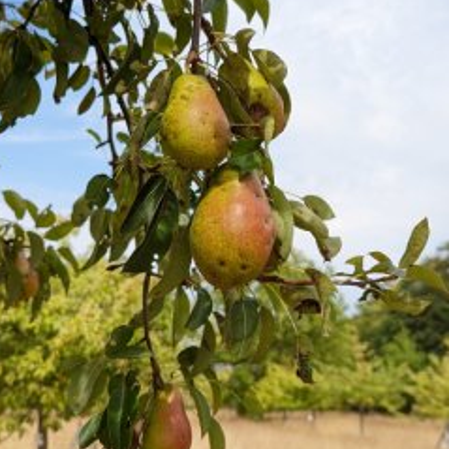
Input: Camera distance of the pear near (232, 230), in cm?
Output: ~103.3cm
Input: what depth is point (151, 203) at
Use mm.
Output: ~1167mm
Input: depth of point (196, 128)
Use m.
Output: ~1.043m
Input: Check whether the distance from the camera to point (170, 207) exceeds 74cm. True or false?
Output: True
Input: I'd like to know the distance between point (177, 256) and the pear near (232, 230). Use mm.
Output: ~150mm
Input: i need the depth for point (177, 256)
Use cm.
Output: ~117.5cm
